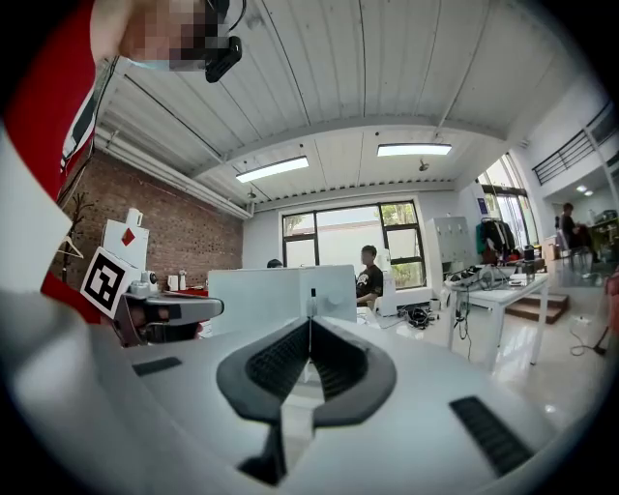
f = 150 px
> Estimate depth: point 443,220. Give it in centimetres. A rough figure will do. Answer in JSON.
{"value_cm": 232}
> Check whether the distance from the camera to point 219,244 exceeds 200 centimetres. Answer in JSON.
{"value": true}
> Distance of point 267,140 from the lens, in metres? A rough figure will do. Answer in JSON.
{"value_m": 1.72}
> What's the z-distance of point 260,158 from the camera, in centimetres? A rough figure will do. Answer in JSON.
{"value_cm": 215}
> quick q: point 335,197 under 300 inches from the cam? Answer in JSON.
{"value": true}
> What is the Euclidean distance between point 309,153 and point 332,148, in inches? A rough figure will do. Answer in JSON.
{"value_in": 14}
